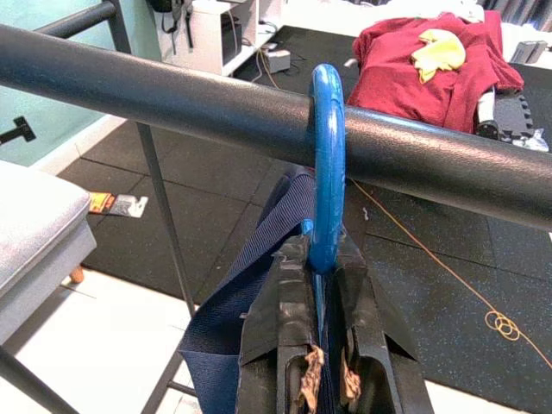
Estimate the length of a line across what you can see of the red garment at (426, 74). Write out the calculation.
Physical size ≈ 55.2 cm
Edge pixels: (359, 79), (513, 69)
Size in the image = √((513 - 359)² + (79 - 69)²) = 154 px
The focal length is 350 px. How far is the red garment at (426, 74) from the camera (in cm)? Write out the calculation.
Distance = focal length · physical size / size in the image = 350 · 55.2 / 154 = 125.5 cm
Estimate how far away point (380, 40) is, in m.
1.330
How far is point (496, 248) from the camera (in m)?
1.241
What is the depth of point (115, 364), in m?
0.898
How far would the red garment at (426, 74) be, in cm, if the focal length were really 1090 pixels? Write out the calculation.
Distance = focal length · physical size / size in the image = 1090 · 55.2 / 154 = 390.7 cm
